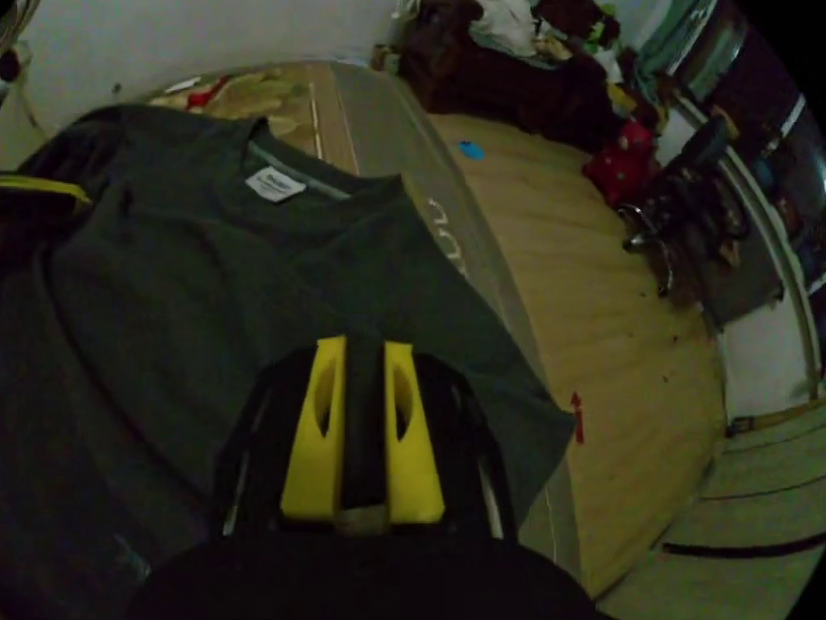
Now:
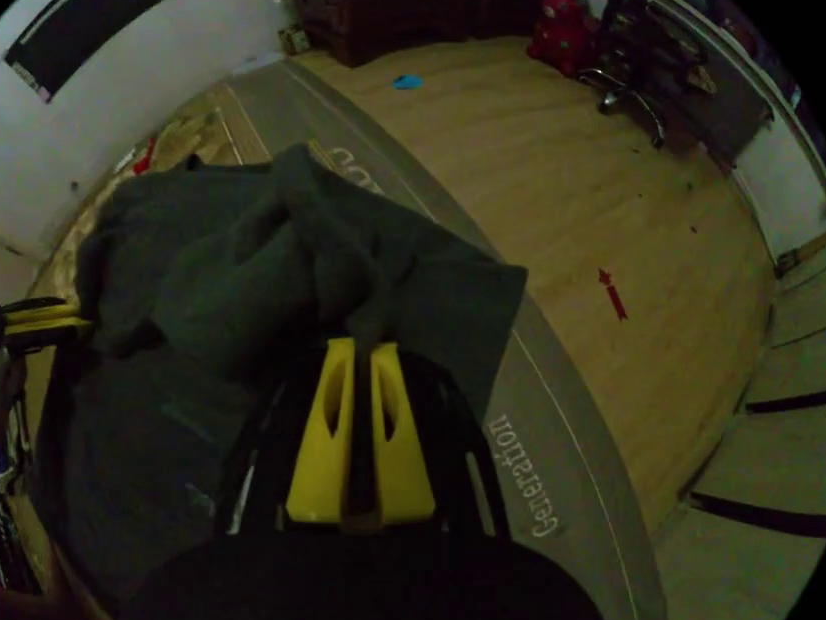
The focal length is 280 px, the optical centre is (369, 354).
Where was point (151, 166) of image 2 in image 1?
[209, 106]
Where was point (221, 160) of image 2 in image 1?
[295, 141]
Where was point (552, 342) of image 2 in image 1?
[567, 488]
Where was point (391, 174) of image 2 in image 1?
[479, 260]
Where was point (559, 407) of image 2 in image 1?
[555, 548]
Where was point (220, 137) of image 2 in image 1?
[303, 115]
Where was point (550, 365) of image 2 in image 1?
[560, 509]
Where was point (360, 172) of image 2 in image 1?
[451, 242]
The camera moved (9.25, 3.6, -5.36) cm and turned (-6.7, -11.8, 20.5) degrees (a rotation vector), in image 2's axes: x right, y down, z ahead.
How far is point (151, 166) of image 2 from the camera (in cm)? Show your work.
Match in image 1: (209, 106)
Lens distortion: too large to triangulate
Depth by eye ≈ 33.7 cm
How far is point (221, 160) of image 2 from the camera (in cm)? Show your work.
Match in image 1: (295, 141)
Lens distortion: too large to triangulate
Depth by eye ≈ 30.7 cm
